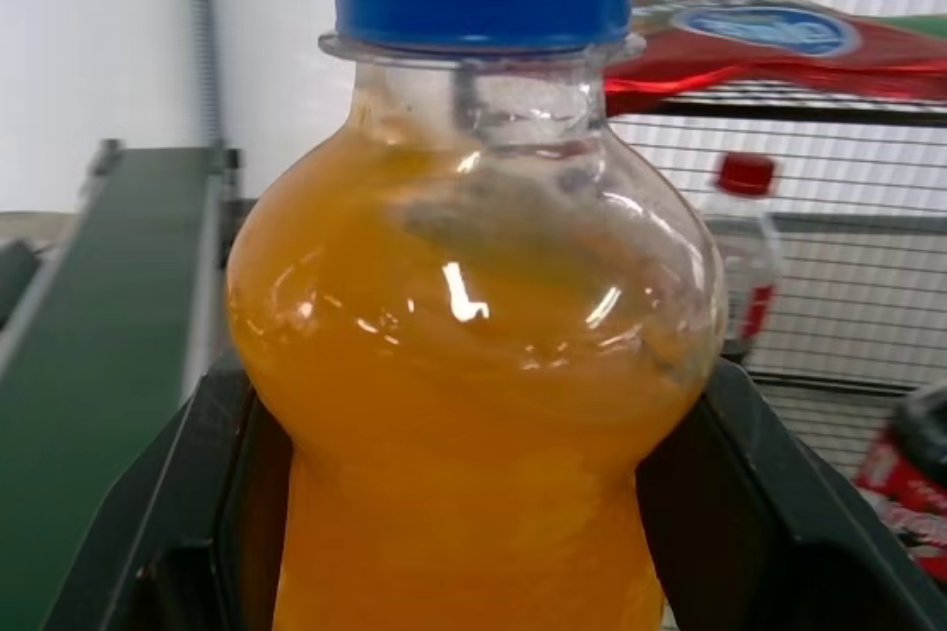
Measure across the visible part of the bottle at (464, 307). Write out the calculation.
Physical span ~ 5.3 cm
Edges: (229, 307), (722, 307)
Apparent span = 722 - 229 = 493 px
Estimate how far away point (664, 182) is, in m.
0.08
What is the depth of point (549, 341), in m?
0.07
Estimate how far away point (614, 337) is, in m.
0.07
